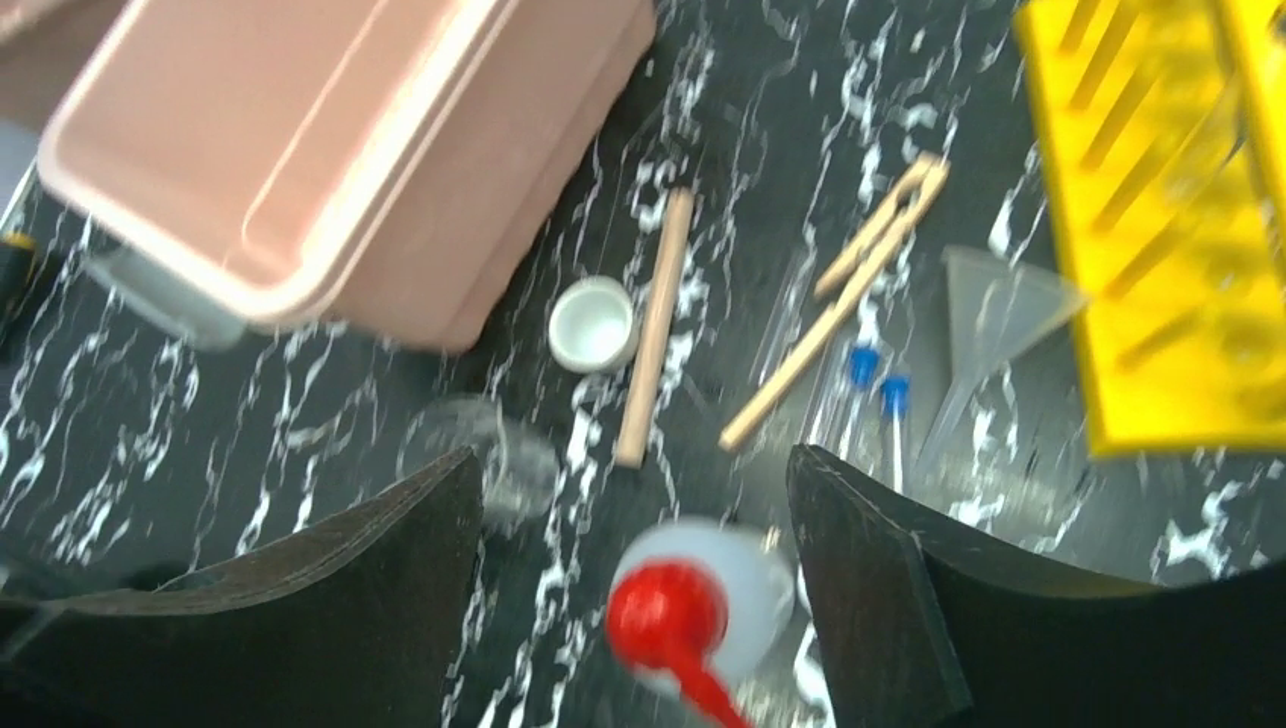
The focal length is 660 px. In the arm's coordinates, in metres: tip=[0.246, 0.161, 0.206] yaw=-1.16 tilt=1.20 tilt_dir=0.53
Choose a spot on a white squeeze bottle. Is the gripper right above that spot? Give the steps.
White squeeze bottle: pixel (702, 583)
Where the gripper would land: (743, 516)
Offset right in the picture ~ 0.007 m (as if seen from straight overhead; perspective puts the point's pixel left of the landing spot)
Offset up in the picture ~ -0.030 m
Picture right, in the arm's axes = (cos(yaw), sin(yaw)) = (cos(-1.16), sin(-1.16)) = (0.399, -0.917)
Picture up, in the arm's axes = (-sin(yaw), cos(yaw)) = (0.917, 0.399)
Move = offset right * picture right + offset up * picture up = 0.007 * (0.399, -0.917) + (-0.030) * (0.917, 0.399) = (-0.025, -0.018) m
Target = tip + move = (0.246, 0.161) + (-0.025, -0.018) = (0.221, 0.143) m
Distance to move = sqrt((-0.025)**2 + (-0.018)**2) = 0.031 m
Lined up (within 0.02 m)? 0.031 >= 0.02, so no
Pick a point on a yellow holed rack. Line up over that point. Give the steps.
Yellow holed rack: pixel (1154, 72)
Where the gripper would land: (743, 516)
Offset right in the picture ~ 0.206 m
Offset up in the picture ~ 0.190 m
Picture right, in the arm's axes = (cos(yaw), sin(yaw)) = (cos(-1.16), sin(-1.16)) = (0.399, -0.917)
Picture up, in the arm's axes = (-sin(yaw), cos(yaw)) = (0.917, 0.399)
Move = offset right * picture right + offset up * picture up = 0.206 * (0.399, -0.917) + 0.190 * (0.917, 0.399) = (0.256, -0.113) m
Target = tip + move = (0.246, 0.161) + (0.256, -0.113) = (0.502, 0.048) m
Distance to move = sqrt(0.256**2 + (-0.113)**2) = 0.280 m
Lined up before moving (within 0.02 m)? 0.280 >= 0.02, so no
